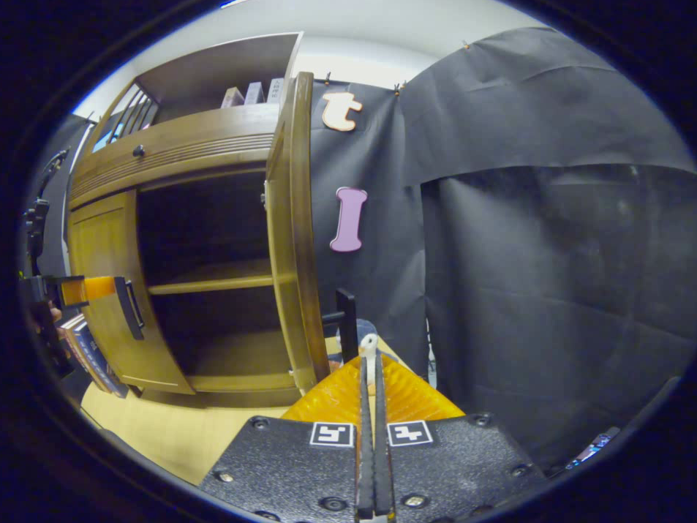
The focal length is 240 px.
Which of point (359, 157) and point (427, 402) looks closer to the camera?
point (427, 402)

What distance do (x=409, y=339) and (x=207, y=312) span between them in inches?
38.33

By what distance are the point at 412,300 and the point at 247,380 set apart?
900 millimetres

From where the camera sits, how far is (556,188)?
0.470m

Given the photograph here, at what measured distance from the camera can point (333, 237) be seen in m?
1.000

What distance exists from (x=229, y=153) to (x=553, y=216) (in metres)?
0.843

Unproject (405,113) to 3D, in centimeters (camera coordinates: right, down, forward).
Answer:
(30.8, -97.7, 108.1)

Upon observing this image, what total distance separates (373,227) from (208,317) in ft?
2.652

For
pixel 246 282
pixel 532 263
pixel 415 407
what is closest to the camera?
pixel 415 407

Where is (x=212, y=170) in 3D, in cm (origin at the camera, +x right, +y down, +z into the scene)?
(-24.7, -18.5, 34.1)

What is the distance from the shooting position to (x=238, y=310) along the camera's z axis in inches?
29.18

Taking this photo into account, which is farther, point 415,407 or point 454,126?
point 454,126

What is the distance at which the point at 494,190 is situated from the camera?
67.6cm

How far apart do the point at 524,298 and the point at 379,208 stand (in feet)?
2.453

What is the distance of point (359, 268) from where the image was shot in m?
1.048

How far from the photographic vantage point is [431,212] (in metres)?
1.000

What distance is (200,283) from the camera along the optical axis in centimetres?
37.4

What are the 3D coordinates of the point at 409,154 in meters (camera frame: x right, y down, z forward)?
(0.309, -0.635, 1.078)

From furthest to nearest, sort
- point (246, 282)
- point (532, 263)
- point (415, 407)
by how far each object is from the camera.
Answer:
point (532, 263)
point (246, 282)
point (415, 407)

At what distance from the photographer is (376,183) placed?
1.049 metres

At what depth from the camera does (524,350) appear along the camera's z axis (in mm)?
560

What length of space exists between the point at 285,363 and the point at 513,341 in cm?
71.9

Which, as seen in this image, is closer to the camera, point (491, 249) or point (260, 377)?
point (260, 377)
